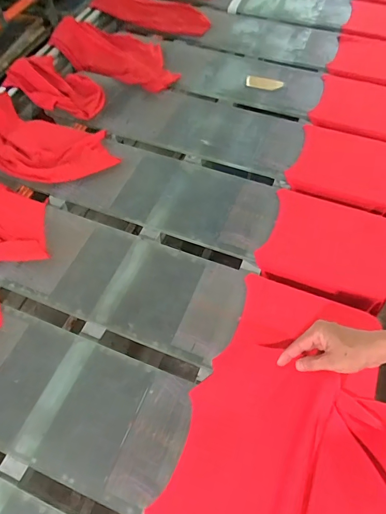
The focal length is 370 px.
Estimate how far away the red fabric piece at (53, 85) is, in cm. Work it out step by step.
Edge pixels: (13, 63), (99, 112)
True size ≈ 26.4 cm
Size in pixels = sqrt((99 - 13)^2 + (112 - 63)^2) = 99 px
Depth = focal length * true size / size in pixels = 370 * 26.4 / 99 = 98.7 cm
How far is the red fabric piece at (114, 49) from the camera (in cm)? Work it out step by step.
Edge pixels: (51, 36), (180, 77)
True size ≈ 38.3 cm
Size in pixels = sqrt((180 - 51)^2 + (77 - 36)^2) = 135 px
Depth = focal length * true size / size in pixels = 370 * 38.3 / 135 = 105.0 cm
